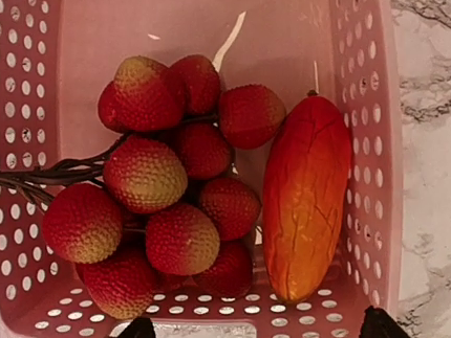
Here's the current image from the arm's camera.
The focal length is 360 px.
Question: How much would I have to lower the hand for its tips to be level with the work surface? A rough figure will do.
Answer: around 5 inches

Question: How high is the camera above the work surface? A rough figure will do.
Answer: around 9 inches

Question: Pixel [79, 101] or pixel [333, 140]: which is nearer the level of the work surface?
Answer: pixel [79, 101]

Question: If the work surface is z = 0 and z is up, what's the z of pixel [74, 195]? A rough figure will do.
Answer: around 3 inches

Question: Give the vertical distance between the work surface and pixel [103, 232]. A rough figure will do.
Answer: around 3 inches

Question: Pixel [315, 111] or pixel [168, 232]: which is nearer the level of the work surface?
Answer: pixel [315, 111]

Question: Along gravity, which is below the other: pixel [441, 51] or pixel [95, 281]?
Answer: pixel [441, 51]

